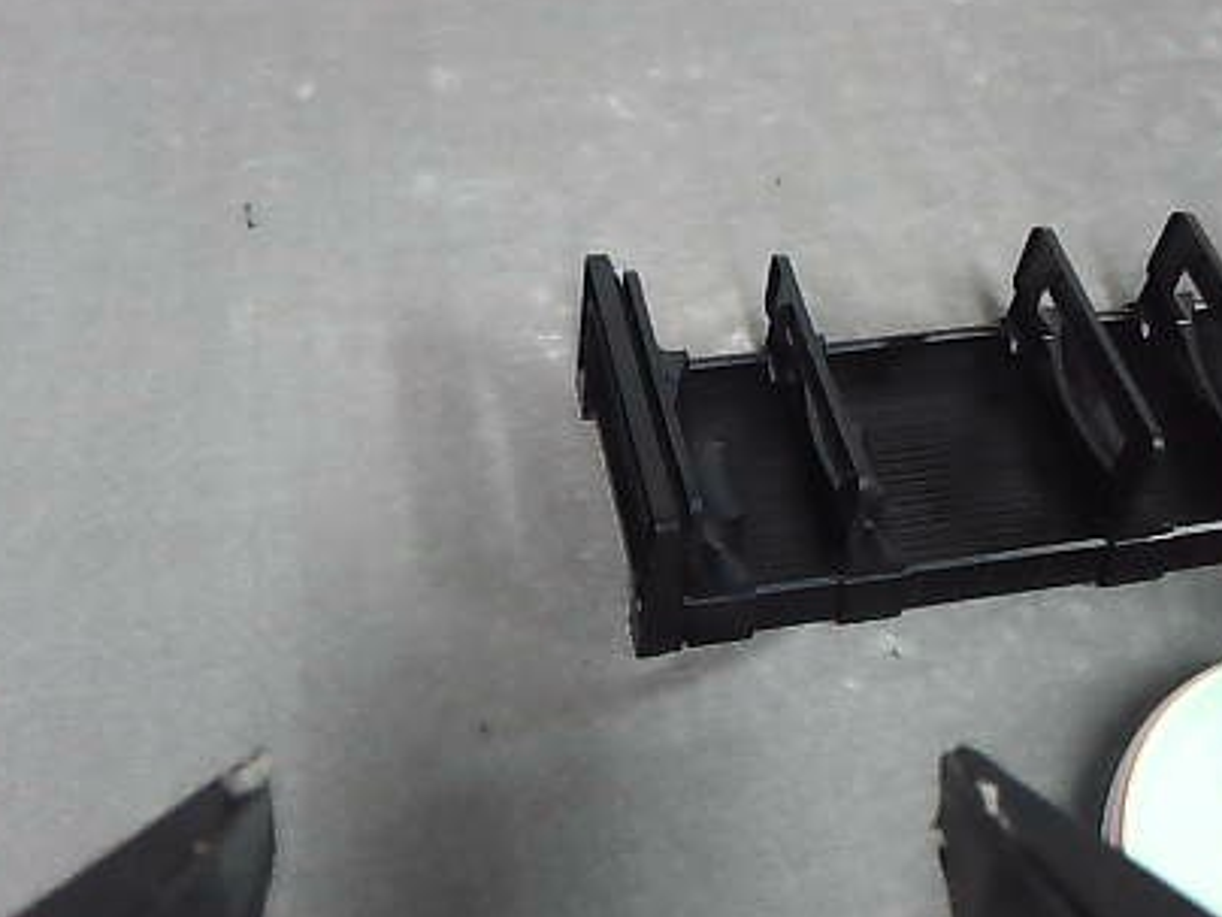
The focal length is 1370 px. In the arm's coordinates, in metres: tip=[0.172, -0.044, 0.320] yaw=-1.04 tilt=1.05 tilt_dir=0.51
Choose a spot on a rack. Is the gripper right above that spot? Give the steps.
Rack: pixel (1075, 452)
Going straight down, the gripper lands: below the picture
Gap right in the picture ≈ 0.181 m
Gap up in the picture ≈ 0.272 m
Picture right, in the arm's axes = (cos(yaw), sin(yaw)) = (cos(-1.04), sin(-1.04)) = (0.506, -0.862)
Picture up, in the arm's axes = (-sin(yaw), cos(yaw)) = (0.862, 0.506)
Move = gap right * picture right + gap up * picture up = 0.181 * (0.506, -0.862) + 0.272 * (0.862, 0.506) = (0.326, -0.018) m
New position = tip + move = (0.172, -0.044) + (0.326, -0.018) = (0.498, -0.062) m
Length of the move = sqrt(0.326^2 + (-0.018)^2) = 0.326 m
Lined up (within 0.02 m)? 0.326 >= 0.02, so no
